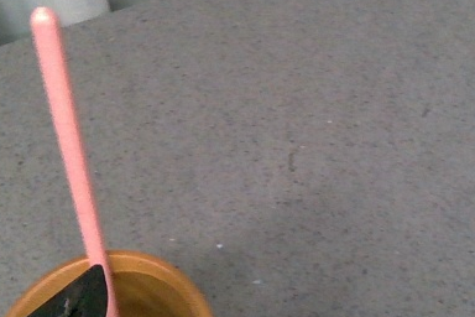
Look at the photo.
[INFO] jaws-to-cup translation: 5 cm to the left, 11 cm down, 9 cm forward
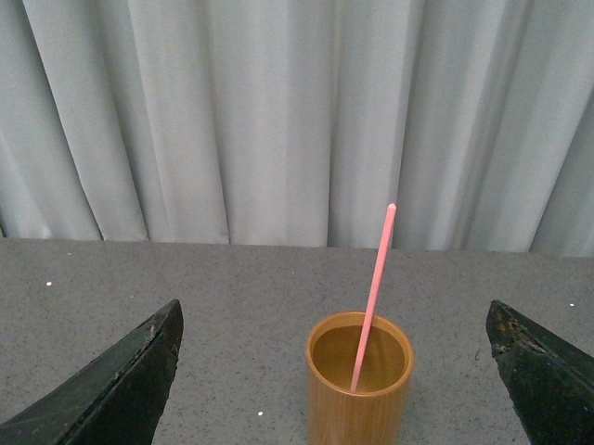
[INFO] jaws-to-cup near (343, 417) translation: 3 cm to the right, 19 cm down, 9 cm forward
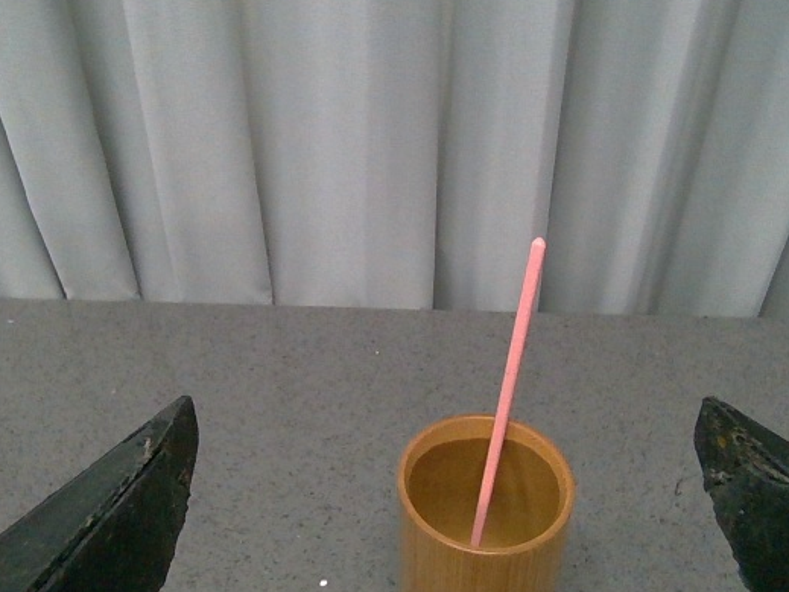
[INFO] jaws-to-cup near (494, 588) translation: 4 cm to the right, 18 cm down, 8 cm forward
